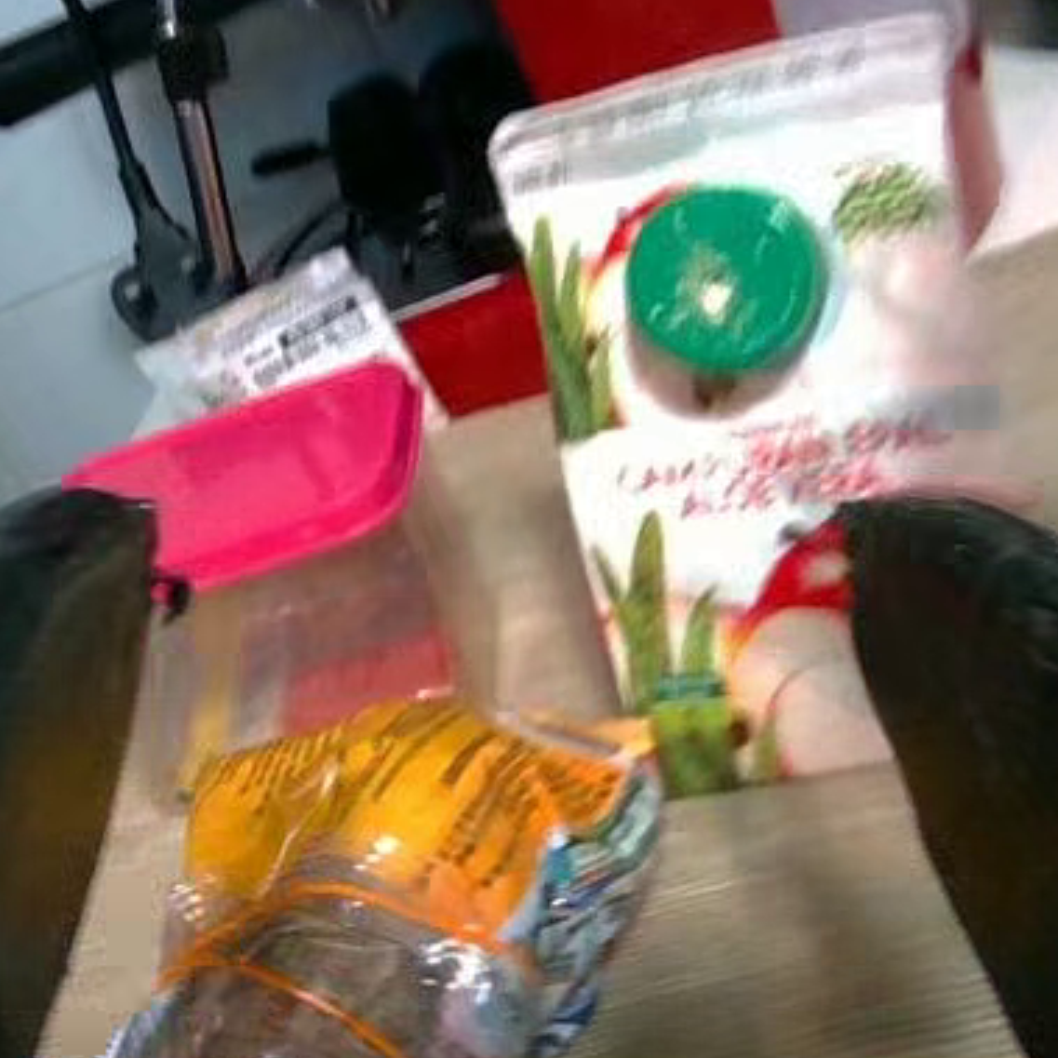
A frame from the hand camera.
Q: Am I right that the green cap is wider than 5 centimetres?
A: No.
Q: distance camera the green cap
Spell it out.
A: Seventeen centimetres.
